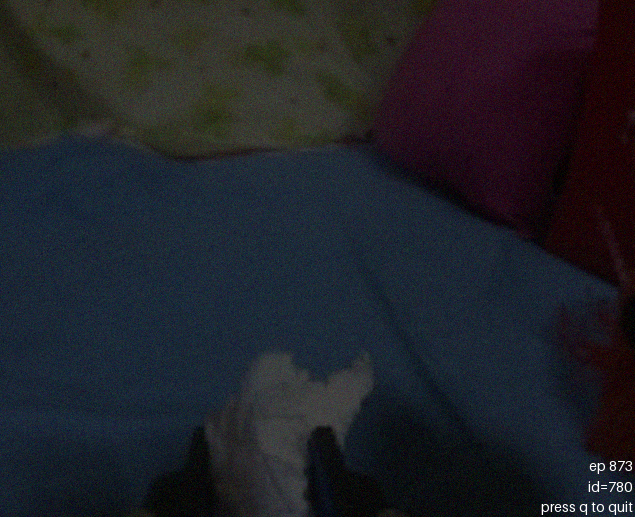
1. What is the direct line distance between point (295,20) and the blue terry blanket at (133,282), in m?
0.743
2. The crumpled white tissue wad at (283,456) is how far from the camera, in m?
0.095
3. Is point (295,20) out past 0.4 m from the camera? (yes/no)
Yes.
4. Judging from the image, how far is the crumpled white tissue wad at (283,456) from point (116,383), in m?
0.221
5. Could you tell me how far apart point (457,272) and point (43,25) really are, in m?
0.854
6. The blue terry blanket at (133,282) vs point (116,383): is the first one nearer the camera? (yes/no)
No.
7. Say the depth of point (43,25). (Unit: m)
0.641
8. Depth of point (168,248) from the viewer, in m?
0.421
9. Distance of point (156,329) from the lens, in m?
0.315
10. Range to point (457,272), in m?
0.388
